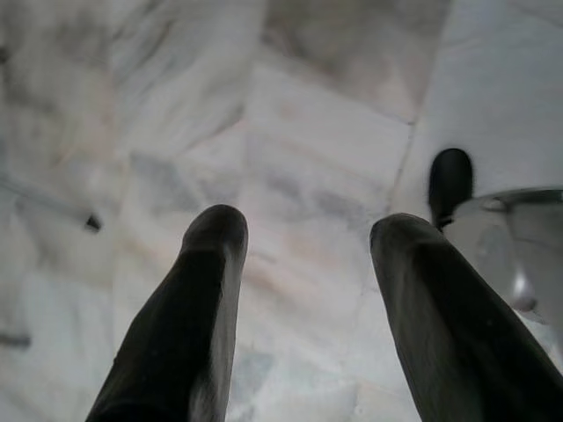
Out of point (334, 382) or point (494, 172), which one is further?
point (334, 382)

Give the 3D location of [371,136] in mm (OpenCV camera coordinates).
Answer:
(151, -125, 634)

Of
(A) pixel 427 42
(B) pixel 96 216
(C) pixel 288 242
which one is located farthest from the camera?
(B) pixel 96 216

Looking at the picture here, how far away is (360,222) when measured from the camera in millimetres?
673

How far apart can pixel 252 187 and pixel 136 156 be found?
26.7 centimetres

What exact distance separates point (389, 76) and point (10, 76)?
2.905 ft

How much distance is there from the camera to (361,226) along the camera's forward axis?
674 millimetres

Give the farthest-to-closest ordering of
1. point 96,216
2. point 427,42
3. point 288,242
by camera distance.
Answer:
point 96,216 > point 288,242 > point 427,42

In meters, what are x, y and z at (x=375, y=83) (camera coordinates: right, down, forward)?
(0.153, -0.214, 0.615)

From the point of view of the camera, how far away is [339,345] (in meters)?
0.730

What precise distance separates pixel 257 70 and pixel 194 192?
26.3 centimetres

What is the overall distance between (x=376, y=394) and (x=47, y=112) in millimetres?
979

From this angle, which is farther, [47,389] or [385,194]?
[47,389]

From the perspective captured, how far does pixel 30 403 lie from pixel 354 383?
83.8cm

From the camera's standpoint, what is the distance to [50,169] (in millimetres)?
840

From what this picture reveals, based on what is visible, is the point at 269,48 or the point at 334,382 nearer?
the point at 269,48

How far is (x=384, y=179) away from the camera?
64.2 cm

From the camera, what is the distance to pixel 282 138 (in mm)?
680

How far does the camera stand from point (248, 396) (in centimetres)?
80.8

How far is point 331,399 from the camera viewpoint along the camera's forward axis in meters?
0.758

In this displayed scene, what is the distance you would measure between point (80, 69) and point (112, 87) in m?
0.103

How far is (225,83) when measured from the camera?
25.83 inches

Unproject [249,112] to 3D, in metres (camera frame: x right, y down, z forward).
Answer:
(-0.068, -0.172, 0.653)
